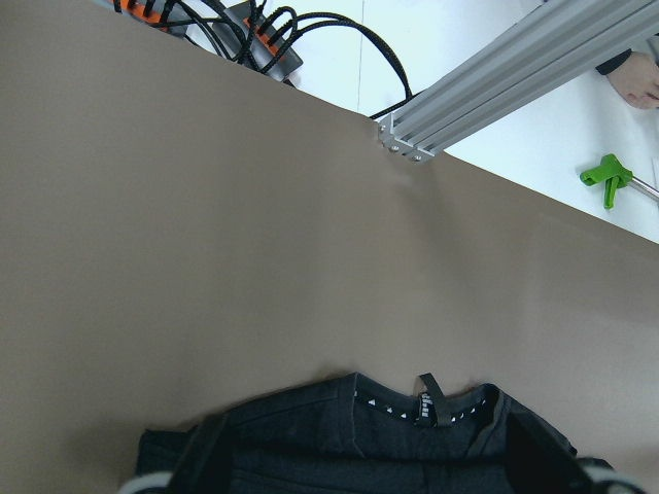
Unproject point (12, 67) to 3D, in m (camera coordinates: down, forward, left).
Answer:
(-0.132, 0.346, 0.230)

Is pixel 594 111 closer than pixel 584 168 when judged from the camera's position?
No

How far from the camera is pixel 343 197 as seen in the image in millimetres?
482

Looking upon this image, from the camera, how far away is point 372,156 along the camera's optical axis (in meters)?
0.513

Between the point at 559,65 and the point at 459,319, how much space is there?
279 mm

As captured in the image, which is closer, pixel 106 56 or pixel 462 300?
pixel 106 56

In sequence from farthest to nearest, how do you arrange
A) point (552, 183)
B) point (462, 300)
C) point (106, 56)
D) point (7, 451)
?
point (552, 183), point (462, 300), point (106, 56), point (7, 451)

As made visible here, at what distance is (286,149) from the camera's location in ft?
1.505

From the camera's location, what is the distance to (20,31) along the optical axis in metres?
0.354

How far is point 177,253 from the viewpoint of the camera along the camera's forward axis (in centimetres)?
37.7

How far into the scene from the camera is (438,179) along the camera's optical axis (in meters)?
0.562

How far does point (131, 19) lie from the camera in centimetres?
40.5

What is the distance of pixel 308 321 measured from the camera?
1.425ft

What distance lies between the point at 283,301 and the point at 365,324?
0.091m

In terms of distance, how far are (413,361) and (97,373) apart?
0.297 metres

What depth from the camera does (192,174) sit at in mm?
401

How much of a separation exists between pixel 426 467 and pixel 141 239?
345 mm

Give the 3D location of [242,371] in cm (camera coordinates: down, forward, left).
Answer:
(10.0, 39.4, 7.2)

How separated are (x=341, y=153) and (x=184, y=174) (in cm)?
16.7

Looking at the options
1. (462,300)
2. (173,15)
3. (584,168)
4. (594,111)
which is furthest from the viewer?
(594,111)

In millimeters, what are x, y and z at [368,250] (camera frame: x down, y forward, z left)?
(1, 484, -39)

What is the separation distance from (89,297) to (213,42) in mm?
287
